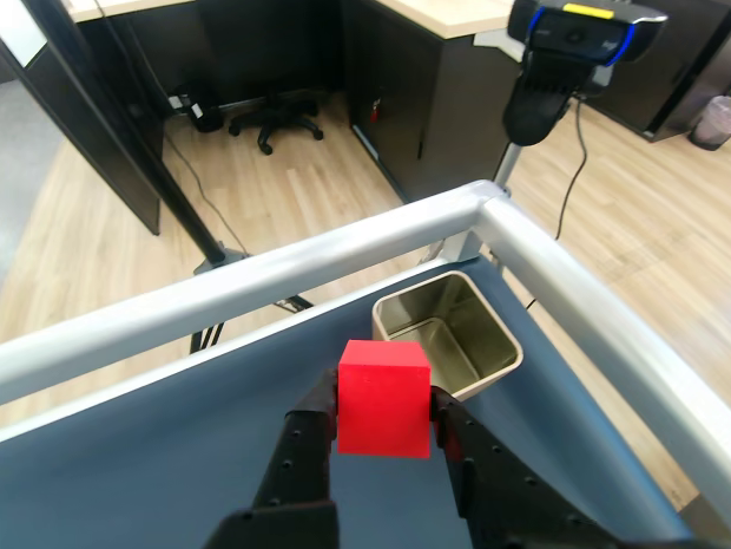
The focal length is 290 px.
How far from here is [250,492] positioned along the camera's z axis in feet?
0.77

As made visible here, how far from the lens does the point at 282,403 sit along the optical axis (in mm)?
265

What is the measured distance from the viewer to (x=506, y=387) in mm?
272

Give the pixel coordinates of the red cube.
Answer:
(382, 396)

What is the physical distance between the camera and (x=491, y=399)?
269 millimetres

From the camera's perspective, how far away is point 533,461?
246 millimetres

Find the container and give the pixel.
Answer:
(447, 332)

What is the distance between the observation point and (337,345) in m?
0.28

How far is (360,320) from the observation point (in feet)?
0.97
